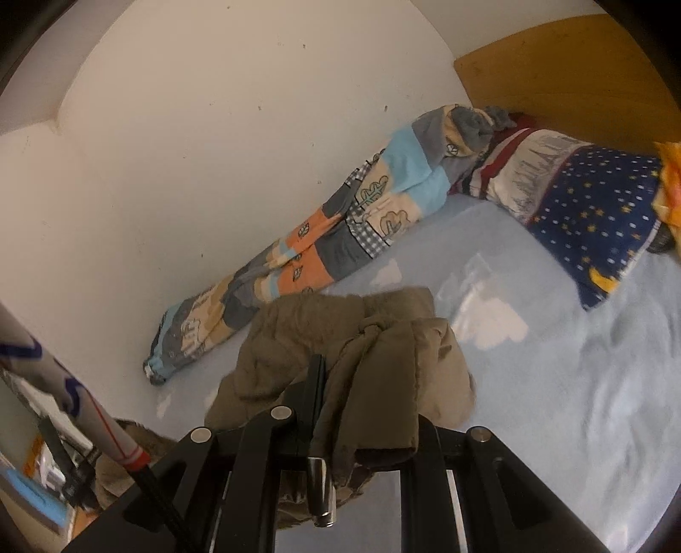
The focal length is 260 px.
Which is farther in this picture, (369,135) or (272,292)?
(369,135)

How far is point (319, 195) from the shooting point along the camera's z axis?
1.105 metres

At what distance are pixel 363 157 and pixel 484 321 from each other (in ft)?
3.006

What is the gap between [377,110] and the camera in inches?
35.03

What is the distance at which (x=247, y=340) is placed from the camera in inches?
19.83

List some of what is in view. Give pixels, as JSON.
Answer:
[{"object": "starry blue pillow", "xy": [596, 213]}, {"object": "wooden headboard", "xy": [575, 72]}, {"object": "jacket", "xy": [383, 366]}]

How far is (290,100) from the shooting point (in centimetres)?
86.1

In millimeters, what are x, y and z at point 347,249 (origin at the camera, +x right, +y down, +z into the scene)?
(29, -118, 694)

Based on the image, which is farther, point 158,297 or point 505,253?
point 158,297

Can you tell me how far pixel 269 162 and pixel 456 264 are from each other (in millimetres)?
911

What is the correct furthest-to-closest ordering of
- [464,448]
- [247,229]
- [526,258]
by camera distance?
[247,229], [526,258], [464,448]

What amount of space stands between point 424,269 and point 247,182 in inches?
35.83

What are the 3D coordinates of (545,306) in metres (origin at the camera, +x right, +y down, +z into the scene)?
(0.307, 0.019, 0.294)

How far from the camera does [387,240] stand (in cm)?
68.2

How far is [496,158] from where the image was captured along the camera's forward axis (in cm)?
54.3

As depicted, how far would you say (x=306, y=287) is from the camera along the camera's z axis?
0.740 m

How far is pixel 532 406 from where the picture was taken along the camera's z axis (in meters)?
0.214

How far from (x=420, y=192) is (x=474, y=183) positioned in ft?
0.569
